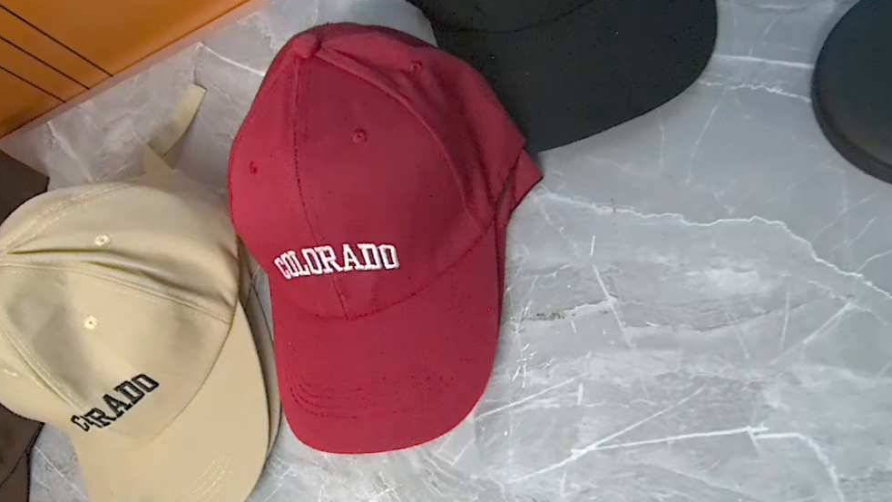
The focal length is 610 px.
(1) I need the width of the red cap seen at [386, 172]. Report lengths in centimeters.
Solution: About 17.0 cm.
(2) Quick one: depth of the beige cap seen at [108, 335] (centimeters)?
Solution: Approximately 40.2 cm.
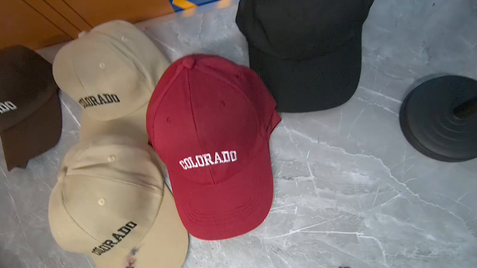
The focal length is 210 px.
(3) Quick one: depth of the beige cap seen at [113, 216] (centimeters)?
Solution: Approximately 29.6 cm.
